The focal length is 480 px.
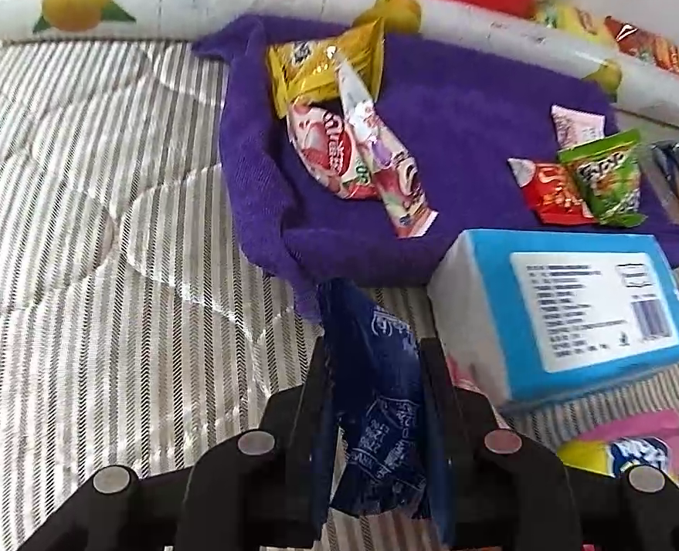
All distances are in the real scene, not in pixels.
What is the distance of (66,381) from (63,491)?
0.053m

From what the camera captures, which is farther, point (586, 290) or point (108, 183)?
point (108, 183)

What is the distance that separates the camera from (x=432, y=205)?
305 millimetres

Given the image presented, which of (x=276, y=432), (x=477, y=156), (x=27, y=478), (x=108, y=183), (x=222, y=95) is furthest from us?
(x=477, y=156)

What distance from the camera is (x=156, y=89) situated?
304mm

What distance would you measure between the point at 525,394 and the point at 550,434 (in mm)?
76

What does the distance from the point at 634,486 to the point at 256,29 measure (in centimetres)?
33.7

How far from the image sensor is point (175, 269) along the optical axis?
24.4 centimetres

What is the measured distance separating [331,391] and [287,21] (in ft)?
1.008

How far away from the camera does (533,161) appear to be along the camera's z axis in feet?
1.079

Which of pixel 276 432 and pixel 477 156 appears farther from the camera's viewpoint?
pixel 477 156

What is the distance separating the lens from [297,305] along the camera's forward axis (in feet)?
0.793

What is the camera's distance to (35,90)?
27.3 cm

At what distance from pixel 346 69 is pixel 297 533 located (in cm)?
23.4

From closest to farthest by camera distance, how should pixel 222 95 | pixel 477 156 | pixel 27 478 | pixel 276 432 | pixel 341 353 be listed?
pixel 276 432 → pixel 341 353 → pixel 27 478 → pixel 222 95 → pixel 477 156

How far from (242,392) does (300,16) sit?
0.884ft

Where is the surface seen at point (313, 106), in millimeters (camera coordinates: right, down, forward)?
(-19, -115, 309)

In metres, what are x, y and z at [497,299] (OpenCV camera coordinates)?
(0.072, 0.012, 0.210)

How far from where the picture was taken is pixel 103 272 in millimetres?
231

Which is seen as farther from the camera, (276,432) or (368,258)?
(368,258)

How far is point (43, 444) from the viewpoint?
0.590ft

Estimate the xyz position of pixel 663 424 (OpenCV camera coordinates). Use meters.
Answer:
(0.177, 0.088, 0.211)

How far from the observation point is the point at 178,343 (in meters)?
0.224
